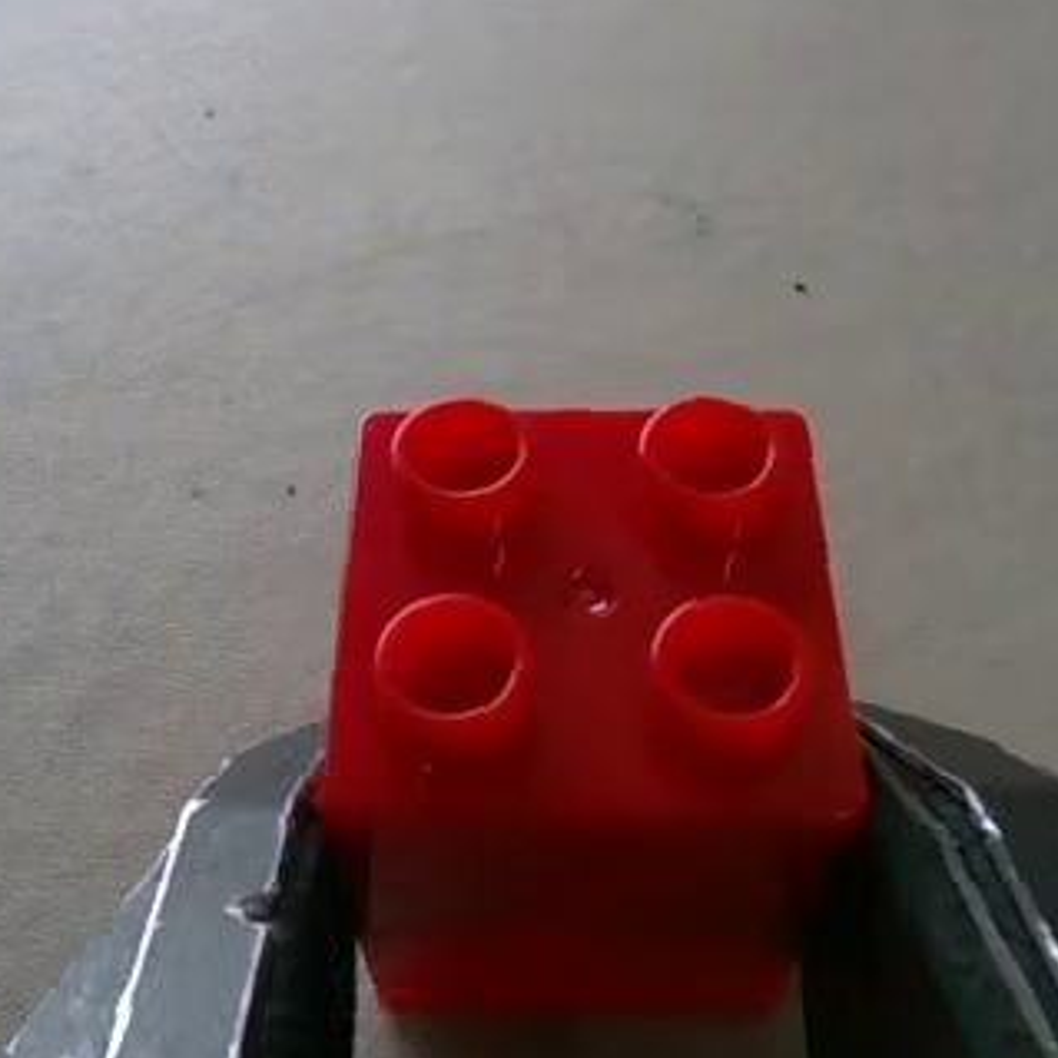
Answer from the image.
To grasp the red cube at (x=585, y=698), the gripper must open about 3 cm.
